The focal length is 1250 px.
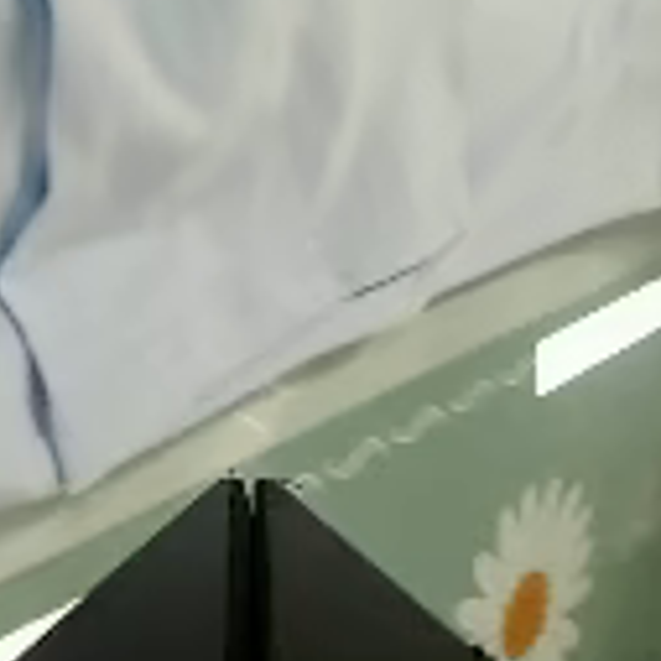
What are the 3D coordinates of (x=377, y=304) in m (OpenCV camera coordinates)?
(0.015, -0.008, 0.397)

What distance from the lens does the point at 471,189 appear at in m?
0.429

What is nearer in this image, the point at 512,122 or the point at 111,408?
the point at 111,408

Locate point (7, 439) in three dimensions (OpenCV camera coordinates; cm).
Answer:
(-7.5, 2.6, 28.8)

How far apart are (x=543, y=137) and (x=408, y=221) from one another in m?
0.090

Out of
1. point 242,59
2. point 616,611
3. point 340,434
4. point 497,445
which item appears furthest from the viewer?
point 616,611

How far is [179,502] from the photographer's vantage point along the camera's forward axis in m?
0.339

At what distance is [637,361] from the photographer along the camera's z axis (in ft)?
1.871

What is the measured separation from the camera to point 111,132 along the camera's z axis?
0.972 feet

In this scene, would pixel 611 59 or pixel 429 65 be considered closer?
pixel 429 65

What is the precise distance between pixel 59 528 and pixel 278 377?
86 mm

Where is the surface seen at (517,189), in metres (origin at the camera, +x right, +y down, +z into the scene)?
(0.067, -0.051, 0.454)

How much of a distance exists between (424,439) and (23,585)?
0.571 ft

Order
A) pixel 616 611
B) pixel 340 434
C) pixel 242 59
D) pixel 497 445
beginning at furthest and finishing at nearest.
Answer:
pixel 616 611 → pixel 497 445 → pixel 340 434 → pixel 242 59

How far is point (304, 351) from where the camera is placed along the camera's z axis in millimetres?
371

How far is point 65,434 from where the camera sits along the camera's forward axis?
30.2 centimetres

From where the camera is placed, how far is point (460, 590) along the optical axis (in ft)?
1.563

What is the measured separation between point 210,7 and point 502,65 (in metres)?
0.147

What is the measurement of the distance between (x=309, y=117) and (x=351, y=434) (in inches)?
4.15

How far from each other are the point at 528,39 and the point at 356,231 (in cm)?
11.3

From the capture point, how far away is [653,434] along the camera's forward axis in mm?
600

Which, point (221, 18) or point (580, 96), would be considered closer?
point (221, 18)

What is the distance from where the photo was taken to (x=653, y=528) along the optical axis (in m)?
0.621
